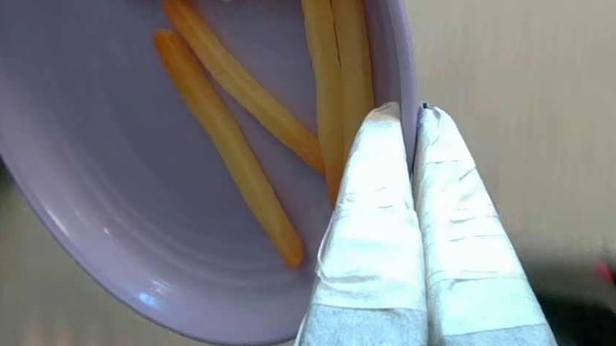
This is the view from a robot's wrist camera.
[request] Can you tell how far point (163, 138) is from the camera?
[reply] 20.5 cm
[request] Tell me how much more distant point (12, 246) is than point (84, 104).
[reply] 14.3 cm
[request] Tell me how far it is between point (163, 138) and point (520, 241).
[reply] 20.3 cm
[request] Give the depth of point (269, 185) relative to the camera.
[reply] 18.3 cm
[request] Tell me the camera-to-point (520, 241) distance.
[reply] 26.8 cm
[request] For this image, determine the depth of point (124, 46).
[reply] 19.8 cm
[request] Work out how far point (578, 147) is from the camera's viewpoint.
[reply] 25.1 cm
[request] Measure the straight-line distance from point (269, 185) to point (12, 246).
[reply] 25.6 cm
